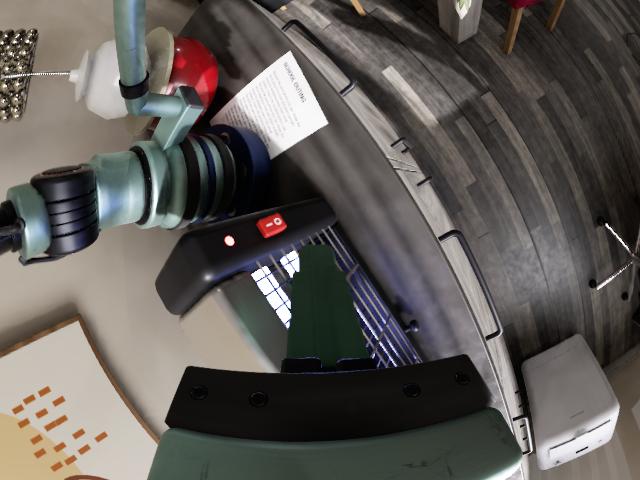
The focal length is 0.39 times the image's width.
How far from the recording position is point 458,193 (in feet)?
3.483

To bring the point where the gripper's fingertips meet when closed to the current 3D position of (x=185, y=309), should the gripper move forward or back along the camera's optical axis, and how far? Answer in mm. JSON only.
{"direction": "forward", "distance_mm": 24}

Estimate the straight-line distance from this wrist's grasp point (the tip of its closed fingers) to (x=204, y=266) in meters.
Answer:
0.076

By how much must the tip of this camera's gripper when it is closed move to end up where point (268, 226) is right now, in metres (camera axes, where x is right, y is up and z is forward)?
(-0.042, 0.022, 0.044)

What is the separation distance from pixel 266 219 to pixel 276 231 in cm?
1.4

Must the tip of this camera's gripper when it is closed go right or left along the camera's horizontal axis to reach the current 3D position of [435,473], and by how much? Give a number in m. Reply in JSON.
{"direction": "right", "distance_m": 0.025}

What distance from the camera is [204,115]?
0.423m

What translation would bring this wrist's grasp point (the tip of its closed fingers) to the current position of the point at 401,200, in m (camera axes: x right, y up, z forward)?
(0.107, 0.061, 0.140)

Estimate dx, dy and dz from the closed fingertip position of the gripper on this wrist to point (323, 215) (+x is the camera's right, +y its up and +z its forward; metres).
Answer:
(0.007, 0.041, 0.144)

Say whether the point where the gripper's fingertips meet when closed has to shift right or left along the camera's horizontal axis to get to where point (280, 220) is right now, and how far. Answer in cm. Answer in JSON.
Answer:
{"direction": "left", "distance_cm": 3.3}

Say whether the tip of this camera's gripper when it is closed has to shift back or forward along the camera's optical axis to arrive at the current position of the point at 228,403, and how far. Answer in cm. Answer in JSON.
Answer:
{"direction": "back", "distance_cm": 12.1}

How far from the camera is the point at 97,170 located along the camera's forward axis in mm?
179

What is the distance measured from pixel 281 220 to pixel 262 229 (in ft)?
0.075

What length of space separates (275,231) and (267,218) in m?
0.014

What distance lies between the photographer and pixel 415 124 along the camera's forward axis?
106.7 centimetres

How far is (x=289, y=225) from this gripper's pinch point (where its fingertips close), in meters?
0.088

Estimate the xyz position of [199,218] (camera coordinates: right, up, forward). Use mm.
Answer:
(-170, 30, 324)

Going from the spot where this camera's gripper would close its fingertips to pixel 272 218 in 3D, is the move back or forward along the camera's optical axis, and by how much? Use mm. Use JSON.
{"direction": "forward", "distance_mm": 51}

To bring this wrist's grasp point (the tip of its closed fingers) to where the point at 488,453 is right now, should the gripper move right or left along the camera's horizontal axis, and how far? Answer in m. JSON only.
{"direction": "right", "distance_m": 0.038}

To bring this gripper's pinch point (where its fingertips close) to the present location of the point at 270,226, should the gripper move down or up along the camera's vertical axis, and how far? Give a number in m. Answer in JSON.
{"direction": "up", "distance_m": 0.022}
